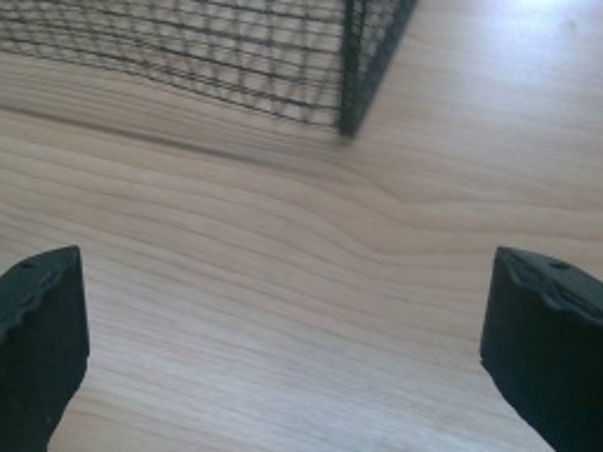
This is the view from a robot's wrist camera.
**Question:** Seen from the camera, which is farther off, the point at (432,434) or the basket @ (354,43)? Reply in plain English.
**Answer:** The basket @ (354,43), it's more distant.

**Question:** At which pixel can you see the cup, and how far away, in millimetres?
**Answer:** No cup in view, so I can't say.

